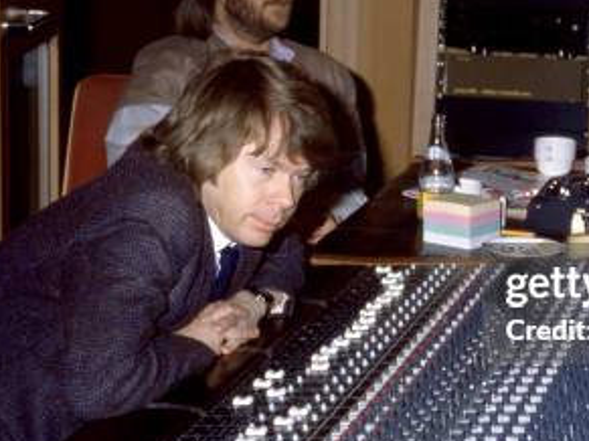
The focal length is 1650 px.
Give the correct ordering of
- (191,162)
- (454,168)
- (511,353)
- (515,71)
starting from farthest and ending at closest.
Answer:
(515,71) → (454,168) → (191,162) → (511,353)

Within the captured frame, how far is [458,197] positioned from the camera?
2.58 m

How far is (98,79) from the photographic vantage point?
11.7 feet

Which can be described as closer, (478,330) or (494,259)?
(478,330)

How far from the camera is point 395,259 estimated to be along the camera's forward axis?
2409 millimetres

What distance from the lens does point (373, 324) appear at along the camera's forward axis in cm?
195

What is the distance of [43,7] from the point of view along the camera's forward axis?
4.51 metres

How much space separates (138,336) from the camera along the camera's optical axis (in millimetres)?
1877

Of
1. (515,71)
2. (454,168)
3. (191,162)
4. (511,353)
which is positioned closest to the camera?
(511,353)

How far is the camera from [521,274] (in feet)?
7.25

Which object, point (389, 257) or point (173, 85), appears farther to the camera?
point (173, 85)

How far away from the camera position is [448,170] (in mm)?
3102

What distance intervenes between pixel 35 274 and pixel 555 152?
136cm

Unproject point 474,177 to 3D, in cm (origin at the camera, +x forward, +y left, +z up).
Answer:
(321, -35, 8)

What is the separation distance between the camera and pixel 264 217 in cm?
215

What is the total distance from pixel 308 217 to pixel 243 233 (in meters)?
1.43

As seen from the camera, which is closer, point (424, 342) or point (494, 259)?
point (424, 342)

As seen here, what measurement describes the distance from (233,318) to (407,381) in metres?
0.34

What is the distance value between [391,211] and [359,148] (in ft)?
2.89

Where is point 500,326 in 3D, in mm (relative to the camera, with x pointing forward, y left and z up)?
(1920, -240, -124)

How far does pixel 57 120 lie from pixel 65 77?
1.94m

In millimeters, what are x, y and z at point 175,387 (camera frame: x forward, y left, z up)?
(1796, 128, -180)

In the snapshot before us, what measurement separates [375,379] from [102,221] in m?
0.48
